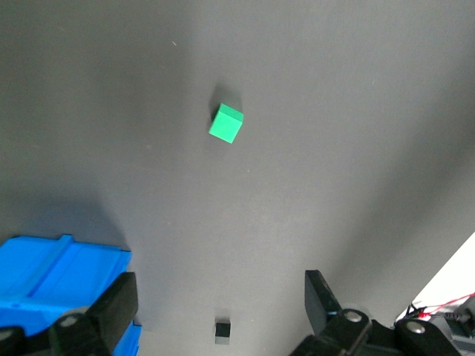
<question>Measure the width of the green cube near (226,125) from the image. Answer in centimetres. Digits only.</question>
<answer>3.5</answer>
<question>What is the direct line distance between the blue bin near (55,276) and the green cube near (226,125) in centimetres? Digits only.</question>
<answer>40.0</answer>
